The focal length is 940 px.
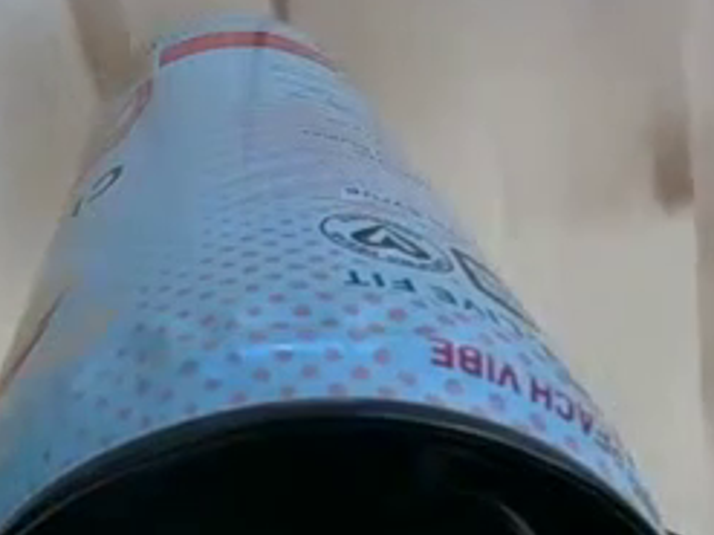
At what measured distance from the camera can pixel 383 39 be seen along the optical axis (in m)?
0.23

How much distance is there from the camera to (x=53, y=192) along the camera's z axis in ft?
0.75

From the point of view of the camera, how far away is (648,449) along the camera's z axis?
0.902 ft

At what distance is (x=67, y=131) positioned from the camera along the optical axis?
0.23 meters

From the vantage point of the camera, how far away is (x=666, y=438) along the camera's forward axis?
275mm

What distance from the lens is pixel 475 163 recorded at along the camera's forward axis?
0.24 m

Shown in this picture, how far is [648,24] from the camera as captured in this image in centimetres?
23.6

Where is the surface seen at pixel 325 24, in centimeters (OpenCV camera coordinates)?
(-0.8, -5.6, 22.6)

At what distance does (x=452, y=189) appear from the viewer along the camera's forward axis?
243 mm

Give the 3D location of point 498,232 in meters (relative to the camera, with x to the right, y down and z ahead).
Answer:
(0.035, -0.008, 0.249)

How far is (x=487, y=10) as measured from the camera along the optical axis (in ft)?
0.76

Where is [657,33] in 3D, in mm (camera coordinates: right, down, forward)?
(67, -53, 237)

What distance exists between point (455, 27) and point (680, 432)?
0.423 ft
